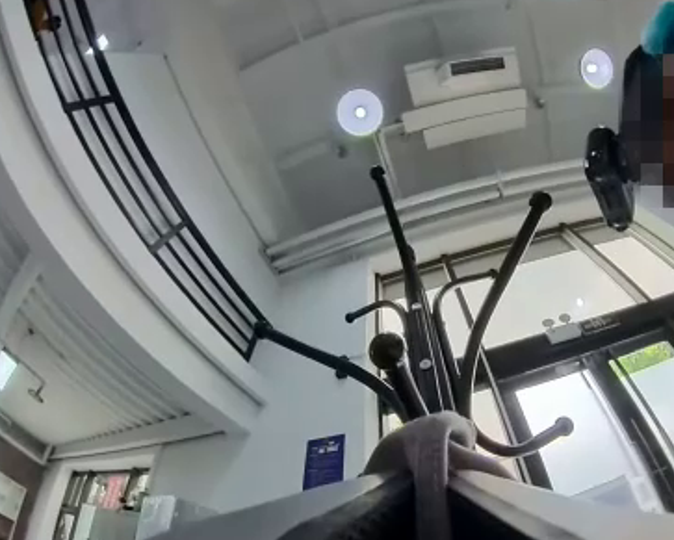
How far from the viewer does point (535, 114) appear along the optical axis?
322.1cm

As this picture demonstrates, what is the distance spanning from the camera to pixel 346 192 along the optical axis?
14.266ft

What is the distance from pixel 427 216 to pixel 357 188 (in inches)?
49.82

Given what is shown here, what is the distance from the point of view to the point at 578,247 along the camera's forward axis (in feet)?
8.407

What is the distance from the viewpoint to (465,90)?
3.048 meters

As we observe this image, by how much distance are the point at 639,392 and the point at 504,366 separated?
3.388 ft

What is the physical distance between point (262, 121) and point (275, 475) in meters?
4.384

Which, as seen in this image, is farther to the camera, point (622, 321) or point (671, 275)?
point (671, 275)

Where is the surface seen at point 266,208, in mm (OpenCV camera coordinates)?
(-1015, -878, 4206)

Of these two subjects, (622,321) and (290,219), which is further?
(290,219)

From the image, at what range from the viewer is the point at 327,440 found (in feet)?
5.581

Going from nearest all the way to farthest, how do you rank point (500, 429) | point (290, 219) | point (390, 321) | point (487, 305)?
point (487, 305) → point (500, 429) → point (390, 321) → point (290, 219)

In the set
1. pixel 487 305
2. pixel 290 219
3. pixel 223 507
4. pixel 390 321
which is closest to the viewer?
pixel 487 305

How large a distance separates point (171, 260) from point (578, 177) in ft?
15.106

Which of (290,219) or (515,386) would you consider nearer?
(515,386)

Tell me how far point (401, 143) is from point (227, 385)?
3472 millimetres

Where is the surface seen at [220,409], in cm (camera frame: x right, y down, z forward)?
(-92.5, 98.4, 196.8)

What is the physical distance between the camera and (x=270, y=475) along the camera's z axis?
167.0 centimetres

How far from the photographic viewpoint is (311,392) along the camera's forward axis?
214.3 centimetres

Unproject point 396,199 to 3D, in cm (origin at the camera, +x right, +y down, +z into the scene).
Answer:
(74.4, -94.5, 367.7)

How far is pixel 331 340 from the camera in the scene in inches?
100.68

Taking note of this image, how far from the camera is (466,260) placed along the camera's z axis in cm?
328.8

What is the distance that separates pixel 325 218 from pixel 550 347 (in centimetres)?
368.6
